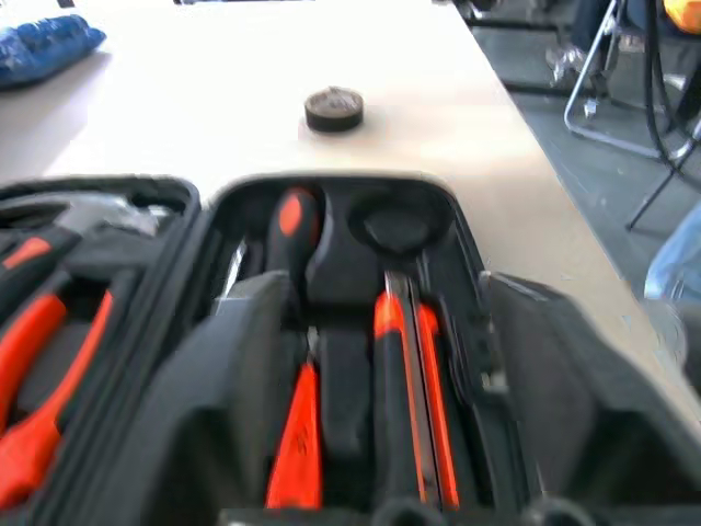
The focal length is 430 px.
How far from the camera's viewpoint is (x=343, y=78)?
1.410 feet

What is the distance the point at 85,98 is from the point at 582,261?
0.461 m

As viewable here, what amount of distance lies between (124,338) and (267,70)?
364 mm

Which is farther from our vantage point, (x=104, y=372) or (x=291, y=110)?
(x=291, y=110)

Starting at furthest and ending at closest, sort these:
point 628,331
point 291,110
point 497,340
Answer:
point 291,110 > point 628,331 > point 497,340

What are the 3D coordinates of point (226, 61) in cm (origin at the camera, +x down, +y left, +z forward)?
(-22.7, 13.7, 47.7)

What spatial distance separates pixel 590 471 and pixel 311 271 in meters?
0.154

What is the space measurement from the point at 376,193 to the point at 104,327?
0.157m

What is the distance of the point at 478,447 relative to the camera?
147mm

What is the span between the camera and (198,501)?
0.071 m

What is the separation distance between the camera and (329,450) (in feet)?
0.506

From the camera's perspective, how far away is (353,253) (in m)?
0.218

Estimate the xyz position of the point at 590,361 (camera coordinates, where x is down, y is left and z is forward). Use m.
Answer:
(0.015, -0.038, 0.068)

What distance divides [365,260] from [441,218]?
53 millimetres

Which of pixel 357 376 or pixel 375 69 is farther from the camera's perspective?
pixel 375 69

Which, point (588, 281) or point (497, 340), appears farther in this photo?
point (588, 281)

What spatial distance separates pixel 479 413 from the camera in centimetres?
15.4

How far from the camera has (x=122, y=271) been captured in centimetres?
20.8

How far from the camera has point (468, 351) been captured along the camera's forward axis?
0.556ft

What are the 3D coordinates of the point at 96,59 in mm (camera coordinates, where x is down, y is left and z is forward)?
(-243, 296, 502)

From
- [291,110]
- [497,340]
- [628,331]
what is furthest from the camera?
[291,110]

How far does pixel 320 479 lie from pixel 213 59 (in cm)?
47.8

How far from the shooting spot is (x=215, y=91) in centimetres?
42.0
